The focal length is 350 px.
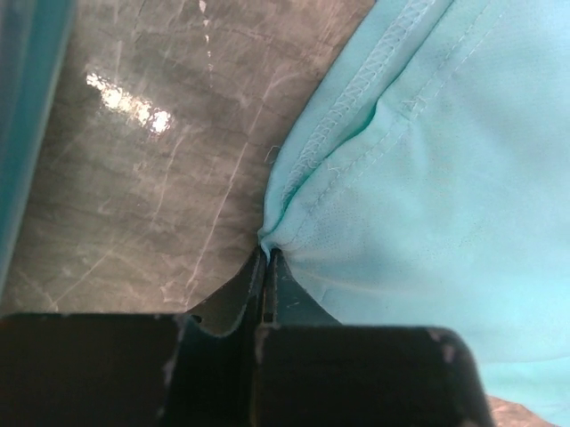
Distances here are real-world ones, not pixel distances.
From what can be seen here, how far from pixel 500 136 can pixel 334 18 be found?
85 mm

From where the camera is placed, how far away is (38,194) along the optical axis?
0.126 metres

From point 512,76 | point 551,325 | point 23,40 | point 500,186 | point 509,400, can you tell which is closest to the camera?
point 23,40

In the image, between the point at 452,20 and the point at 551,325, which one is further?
the point at 551,325

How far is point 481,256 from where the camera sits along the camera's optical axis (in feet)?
0.557

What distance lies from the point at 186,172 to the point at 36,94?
52mm

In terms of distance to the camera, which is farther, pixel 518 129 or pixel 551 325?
pixel 551 325

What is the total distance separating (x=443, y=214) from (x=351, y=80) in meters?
0.075

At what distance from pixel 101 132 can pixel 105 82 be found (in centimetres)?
1.7

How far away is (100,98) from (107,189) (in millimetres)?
33

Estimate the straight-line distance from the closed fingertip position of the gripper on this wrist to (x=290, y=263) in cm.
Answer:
1.2

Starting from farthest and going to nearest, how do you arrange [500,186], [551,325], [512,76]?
[551,325] > [500,186] > [512,76]

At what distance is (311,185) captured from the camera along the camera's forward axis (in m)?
0.140

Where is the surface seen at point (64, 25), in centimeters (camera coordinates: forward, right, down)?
(10.3, -6.5, -5.7)

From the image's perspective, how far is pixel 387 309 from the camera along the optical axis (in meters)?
0.180

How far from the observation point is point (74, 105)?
113 mm

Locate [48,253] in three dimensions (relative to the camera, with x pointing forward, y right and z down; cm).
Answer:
(13.7, -9.4, 1.5)

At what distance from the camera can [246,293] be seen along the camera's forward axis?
95 mm

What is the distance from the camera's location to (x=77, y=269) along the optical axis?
0.143 meters

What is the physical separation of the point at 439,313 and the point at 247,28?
0.165 metres

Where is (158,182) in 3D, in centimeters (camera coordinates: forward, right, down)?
(13.0, -4.7, -1.2)

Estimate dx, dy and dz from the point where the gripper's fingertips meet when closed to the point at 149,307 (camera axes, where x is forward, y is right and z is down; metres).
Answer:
(0.008, -0.055, 0.024)

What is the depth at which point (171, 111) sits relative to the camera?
0.119m

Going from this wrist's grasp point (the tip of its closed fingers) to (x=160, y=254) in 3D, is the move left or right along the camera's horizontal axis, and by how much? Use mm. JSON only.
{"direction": "left", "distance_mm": 45}

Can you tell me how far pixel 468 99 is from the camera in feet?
0.437

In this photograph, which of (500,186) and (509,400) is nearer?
(500,186)

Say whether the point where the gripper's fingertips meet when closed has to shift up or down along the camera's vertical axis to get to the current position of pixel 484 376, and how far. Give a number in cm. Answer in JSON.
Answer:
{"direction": "down", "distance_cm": 8.2}
